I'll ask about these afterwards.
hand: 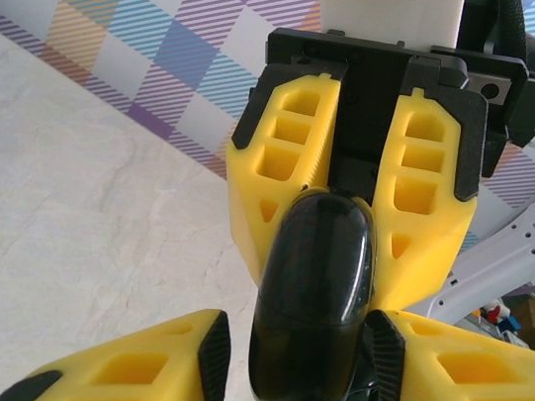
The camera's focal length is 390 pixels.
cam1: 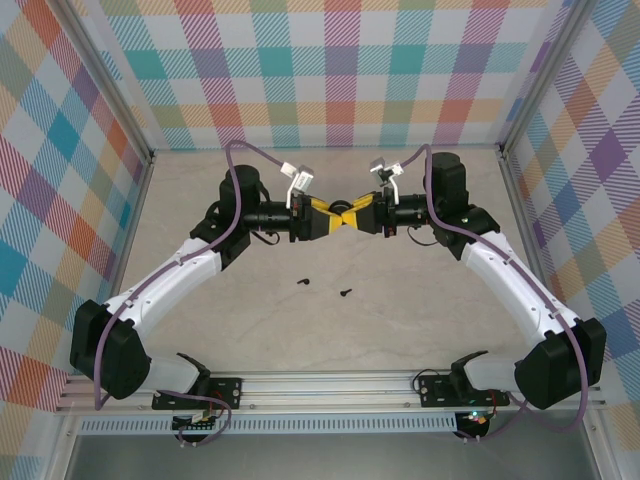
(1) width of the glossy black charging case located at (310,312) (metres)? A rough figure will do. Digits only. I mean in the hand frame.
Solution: 0.02
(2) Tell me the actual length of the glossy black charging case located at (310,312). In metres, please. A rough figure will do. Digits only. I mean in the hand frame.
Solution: 0.04
